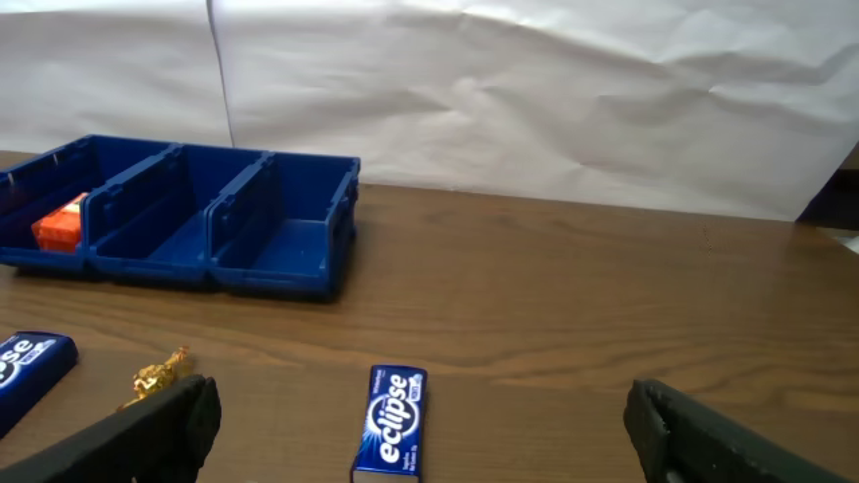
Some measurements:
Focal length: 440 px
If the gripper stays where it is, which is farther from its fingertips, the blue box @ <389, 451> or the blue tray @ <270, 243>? The blue tray
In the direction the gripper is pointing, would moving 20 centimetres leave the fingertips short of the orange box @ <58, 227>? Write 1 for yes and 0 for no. 1
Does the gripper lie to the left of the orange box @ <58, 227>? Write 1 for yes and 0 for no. 0
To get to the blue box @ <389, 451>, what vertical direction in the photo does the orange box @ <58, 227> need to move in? Down
